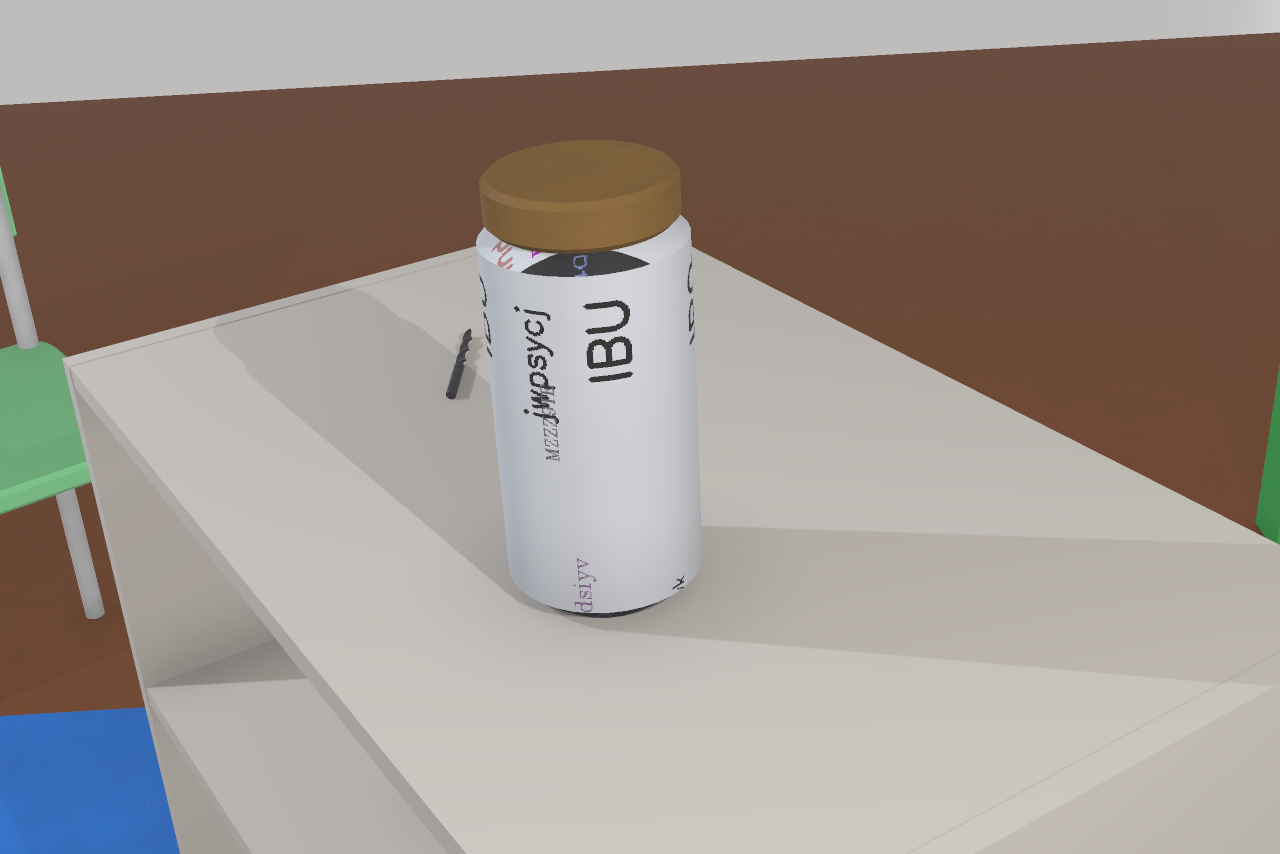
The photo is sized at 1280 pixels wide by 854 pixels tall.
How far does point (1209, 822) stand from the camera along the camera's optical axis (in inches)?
18.50

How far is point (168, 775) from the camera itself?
2.612 ft

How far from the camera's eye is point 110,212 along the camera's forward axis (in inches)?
162.48

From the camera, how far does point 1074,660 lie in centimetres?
47.7

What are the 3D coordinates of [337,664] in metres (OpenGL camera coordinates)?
(-0.092, -0.072, -0.493)

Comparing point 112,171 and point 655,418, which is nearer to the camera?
point 655,418

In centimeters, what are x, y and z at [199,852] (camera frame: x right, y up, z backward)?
(-22.4, -21.6, -82.4)

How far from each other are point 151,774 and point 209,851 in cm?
18.2

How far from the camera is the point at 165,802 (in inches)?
38.12

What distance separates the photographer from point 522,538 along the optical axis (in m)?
0.500

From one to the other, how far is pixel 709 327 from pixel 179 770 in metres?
0.348

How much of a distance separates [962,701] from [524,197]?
0.188 meters

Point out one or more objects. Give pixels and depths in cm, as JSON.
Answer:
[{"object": "jar", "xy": [592, 373], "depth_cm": 46.1}]

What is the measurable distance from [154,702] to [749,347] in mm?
329

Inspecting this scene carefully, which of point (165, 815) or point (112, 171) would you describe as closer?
point (165, 815)

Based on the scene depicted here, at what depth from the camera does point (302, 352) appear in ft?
2.272

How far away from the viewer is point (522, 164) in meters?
0.471

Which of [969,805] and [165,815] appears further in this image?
[165,815]
